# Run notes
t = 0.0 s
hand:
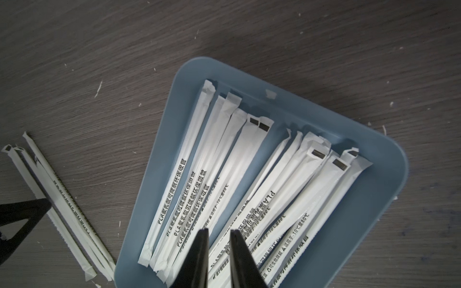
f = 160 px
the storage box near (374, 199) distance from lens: 12.8 cm
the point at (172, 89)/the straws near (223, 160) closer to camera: The point at (172, 89)
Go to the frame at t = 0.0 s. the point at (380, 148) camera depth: 12.0 cm
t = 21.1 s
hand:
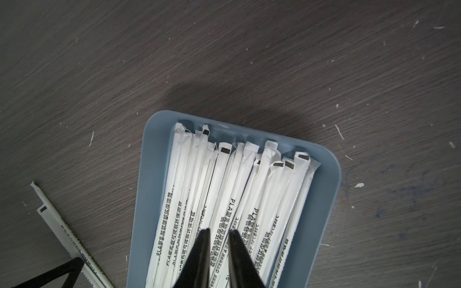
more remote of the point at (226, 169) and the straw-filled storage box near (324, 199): The point at (226, 169)
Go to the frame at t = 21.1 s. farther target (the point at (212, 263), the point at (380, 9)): The point at (212, 263)
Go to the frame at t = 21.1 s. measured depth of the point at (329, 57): 15.8 cm
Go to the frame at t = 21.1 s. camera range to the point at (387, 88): 15.1 cm
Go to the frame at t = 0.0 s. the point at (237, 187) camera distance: 17.1 cm
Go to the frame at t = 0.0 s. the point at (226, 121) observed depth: 15.9 cm
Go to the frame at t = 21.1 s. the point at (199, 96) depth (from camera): 19.0 cm
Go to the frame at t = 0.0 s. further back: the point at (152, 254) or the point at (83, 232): The point at (83, 232)
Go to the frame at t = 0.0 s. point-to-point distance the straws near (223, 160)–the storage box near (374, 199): 12.9 cm
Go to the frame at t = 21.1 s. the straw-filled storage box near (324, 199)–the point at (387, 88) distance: 11.4 cm
